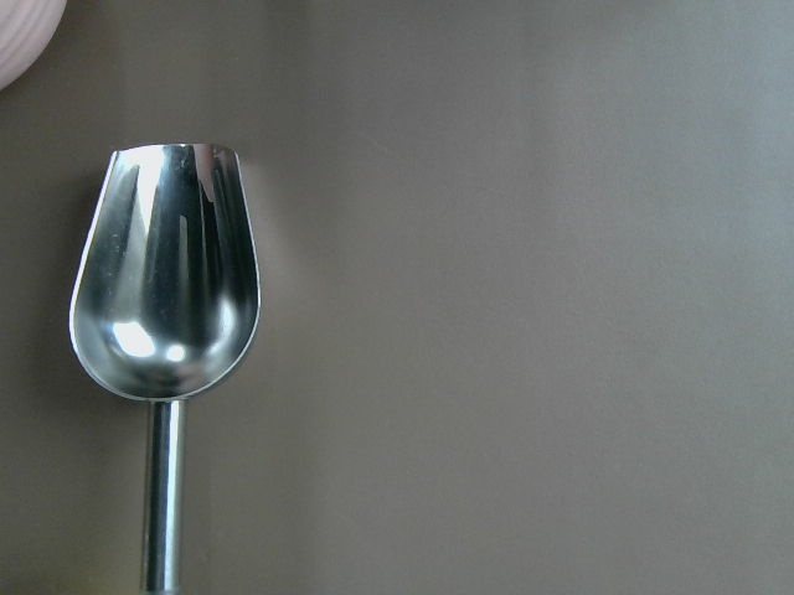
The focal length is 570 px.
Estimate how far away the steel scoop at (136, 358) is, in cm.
28.5
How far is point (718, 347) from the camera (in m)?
0.34
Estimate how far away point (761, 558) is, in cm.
33.5
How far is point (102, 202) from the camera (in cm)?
31.3
